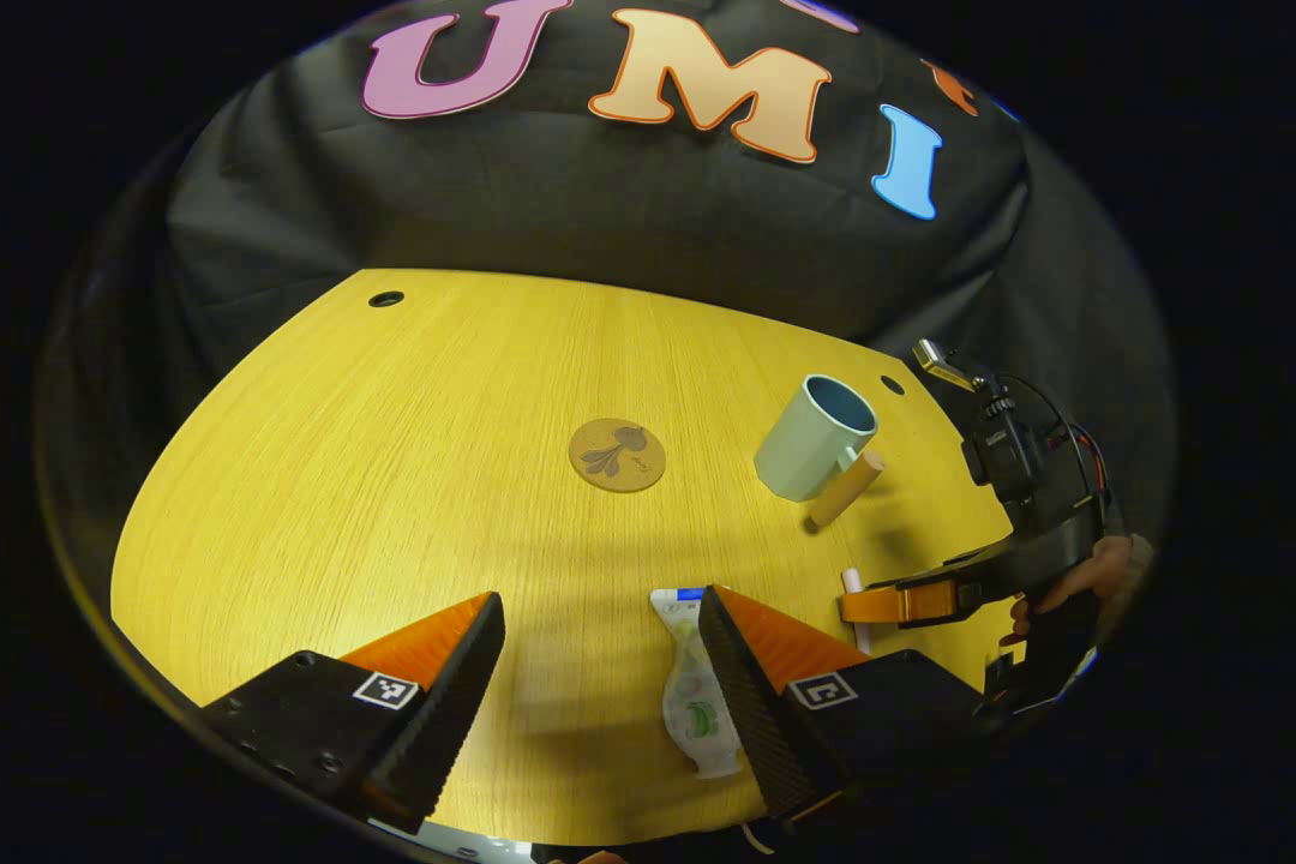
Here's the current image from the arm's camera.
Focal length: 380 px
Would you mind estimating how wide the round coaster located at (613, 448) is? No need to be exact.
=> about 3 inches
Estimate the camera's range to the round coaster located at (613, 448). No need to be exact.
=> about 13 inches
